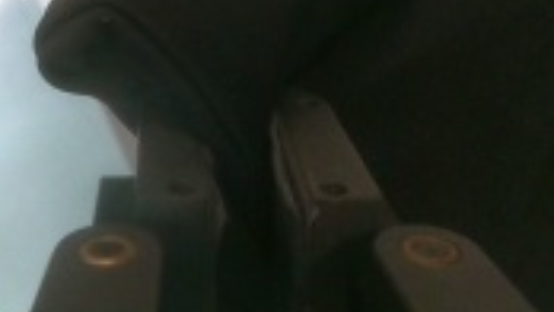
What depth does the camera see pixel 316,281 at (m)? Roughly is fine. It's roughly 0.08 meters from the lens.
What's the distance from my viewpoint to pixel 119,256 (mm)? Estimated at 71 millimeters.
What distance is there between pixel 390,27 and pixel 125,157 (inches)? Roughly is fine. It comes to 7 inches.
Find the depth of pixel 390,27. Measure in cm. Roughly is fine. I'd say 17 centimeters.
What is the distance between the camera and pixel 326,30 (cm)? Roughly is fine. That's 15 centimeters.
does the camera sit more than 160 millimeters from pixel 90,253 no
